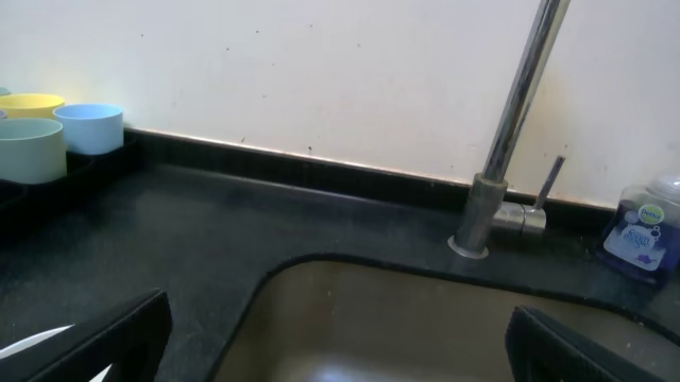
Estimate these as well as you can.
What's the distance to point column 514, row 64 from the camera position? 435 millimetres
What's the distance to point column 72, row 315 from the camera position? 268 millimetres
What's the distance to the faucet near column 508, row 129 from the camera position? 361 millimetres
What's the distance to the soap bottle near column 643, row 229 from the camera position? 414 millimetres
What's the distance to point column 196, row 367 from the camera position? 241 millimetres
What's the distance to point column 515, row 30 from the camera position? 419 millimetres
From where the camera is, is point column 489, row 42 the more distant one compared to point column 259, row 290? Yes
